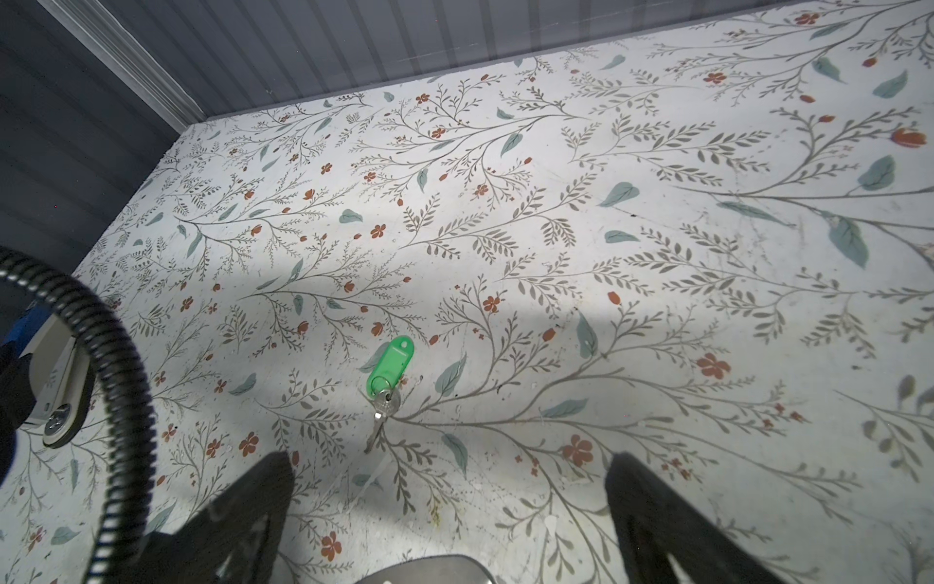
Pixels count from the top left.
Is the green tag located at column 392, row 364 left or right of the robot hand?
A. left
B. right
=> A
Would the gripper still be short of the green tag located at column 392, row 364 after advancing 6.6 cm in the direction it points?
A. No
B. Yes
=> B
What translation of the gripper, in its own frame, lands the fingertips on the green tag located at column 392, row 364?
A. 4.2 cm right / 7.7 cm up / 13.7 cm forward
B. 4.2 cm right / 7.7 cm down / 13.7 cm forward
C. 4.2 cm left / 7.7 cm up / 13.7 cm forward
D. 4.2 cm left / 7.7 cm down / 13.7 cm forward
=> D
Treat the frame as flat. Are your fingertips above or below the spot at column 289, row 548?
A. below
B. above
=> B
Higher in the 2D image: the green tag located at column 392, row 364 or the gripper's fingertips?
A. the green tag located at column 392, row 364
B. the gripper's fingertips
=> A
